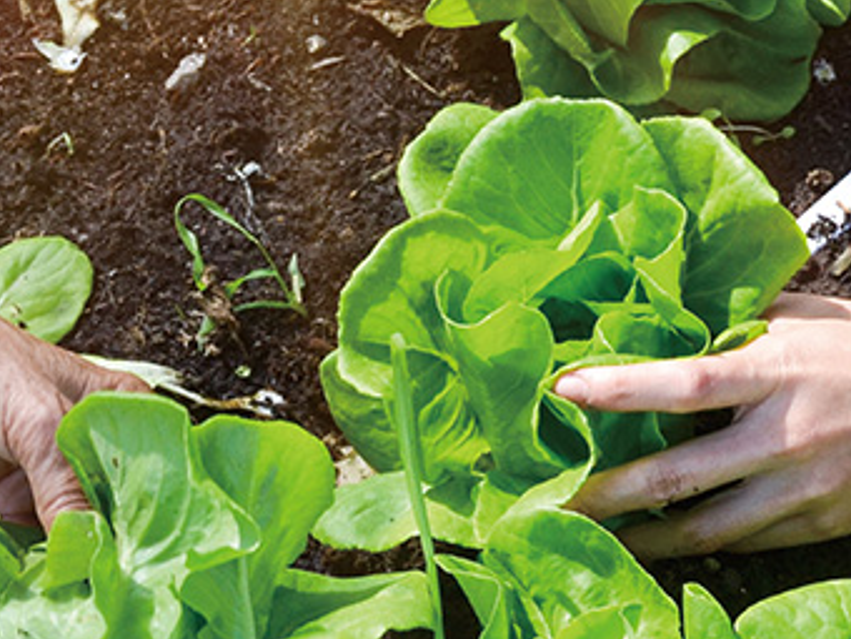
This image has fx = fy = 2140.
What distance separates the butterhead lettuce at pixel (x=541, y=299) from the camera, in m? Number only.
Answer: 0.796
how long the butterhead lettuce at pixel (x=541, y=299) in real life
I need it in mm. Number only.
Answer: 204
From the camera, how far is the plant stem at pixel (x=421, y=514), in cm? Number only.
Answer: 72.2
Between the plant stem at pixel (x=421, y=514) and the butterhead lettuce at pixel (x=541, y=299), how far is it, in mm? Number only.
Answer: 113
